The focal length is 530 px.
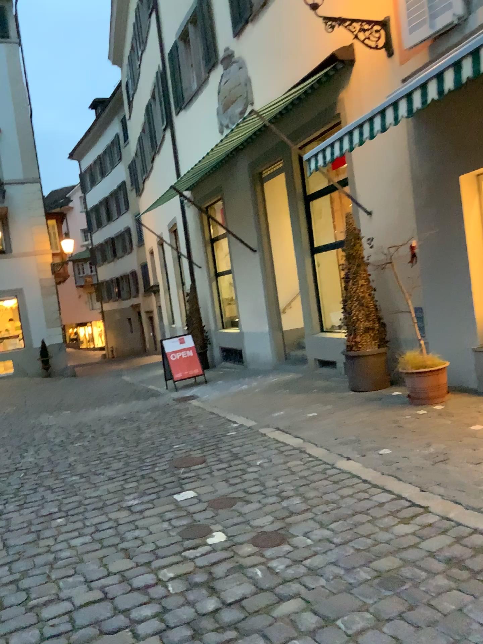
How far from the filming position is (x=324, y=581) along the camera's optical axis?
2.44 meters

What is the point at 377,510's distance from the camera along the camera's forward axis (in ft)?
10.3

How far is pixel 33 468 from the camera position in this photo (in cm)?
488

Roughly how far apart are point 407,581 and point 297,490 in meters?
1.36

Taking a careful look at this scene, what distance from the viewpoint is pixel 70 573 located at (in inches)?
110

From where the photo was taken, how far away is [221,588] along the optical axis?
2.49m

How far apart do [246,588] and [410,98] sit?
11.0ft

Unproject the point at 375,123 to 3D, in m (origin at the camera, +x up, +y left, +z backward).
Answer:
(1.55, -1.08, -4.31)

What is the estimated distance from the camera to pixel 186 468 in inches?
176

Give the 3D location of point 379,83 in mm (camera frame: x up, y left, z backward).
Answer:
(1891, -1138, -4355)

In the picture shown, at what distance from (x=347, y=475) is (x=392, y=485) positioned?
41 centimetres

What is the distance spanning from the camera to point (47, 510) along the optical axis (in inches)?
148

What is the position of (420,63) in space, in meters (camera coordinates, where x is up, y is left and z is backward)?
(1.81, -1.29, -3.83)

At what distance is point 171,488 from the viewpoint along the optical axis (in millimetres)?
3994

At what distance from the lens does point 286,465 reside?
423cm

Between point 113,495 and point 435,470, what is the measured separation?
2.29m
